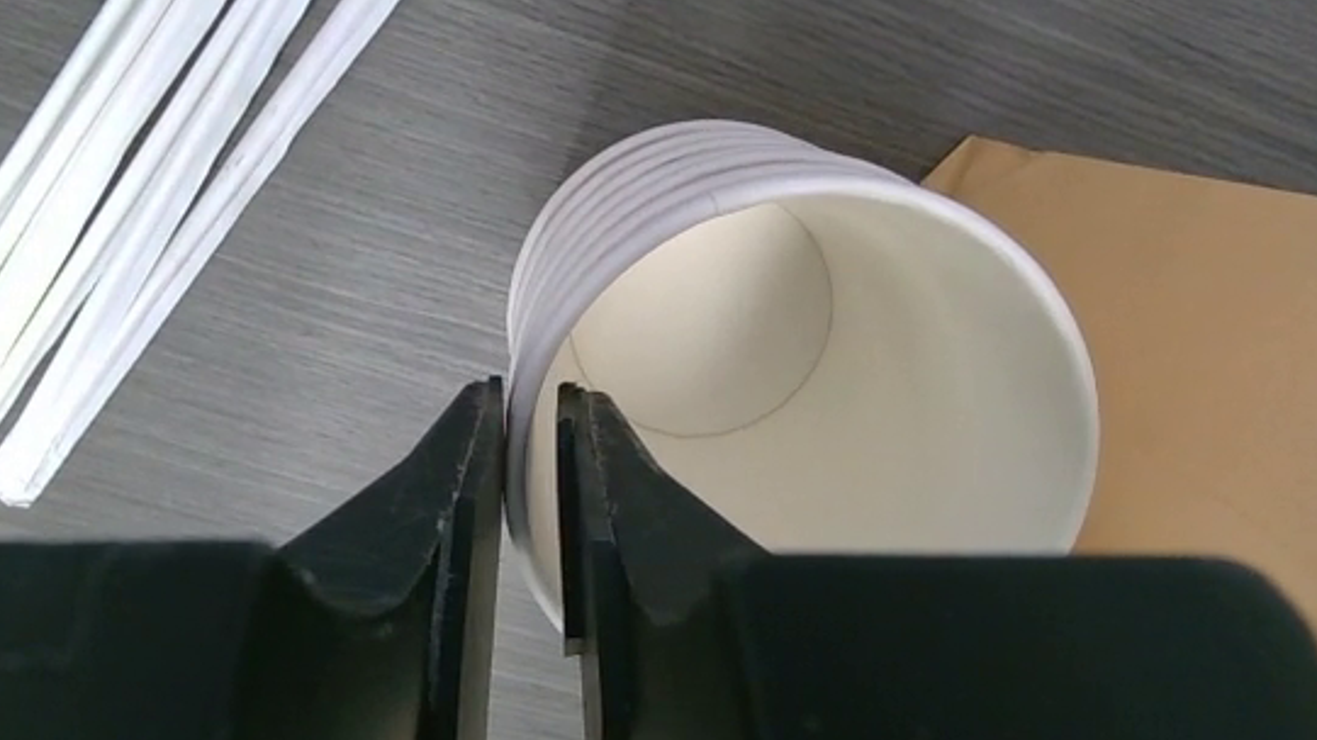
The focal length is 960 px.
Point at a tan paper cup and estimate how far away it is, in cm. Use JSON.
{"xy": [833, 351], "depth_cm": 21.1}
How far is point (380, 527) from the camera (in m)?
0.087
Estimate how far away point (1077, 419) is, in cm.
14.9
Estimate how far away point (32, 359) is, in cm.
29.8
